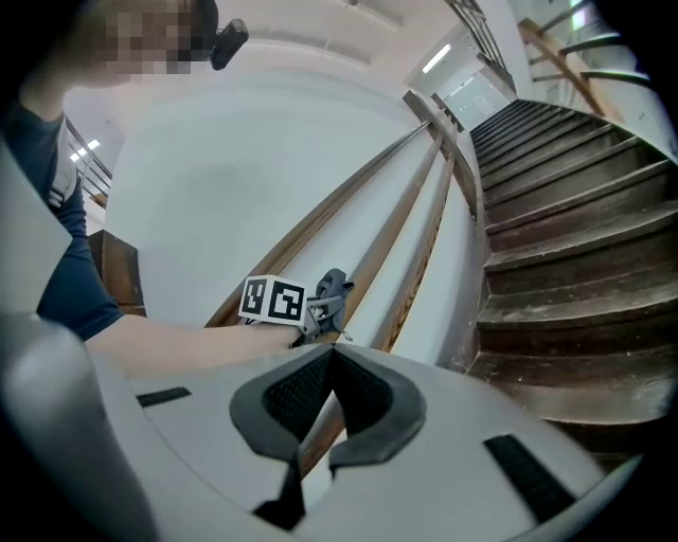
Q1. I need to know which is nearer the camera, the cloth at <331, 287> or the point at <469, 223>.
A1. cloth at <331, 287>

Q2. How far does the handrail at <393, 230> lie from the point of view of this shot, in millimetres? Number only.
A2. 487

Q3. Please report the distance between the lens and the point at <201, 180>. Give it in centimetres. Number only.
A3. 34.5

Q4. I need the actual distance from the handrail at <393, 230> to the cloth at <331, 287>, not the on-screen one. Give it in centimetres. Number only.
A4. 28.5

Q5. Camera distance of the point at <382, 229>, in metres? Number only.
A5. 0.507

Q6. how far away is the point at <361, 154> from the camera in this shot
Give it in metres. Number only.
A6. 0.631

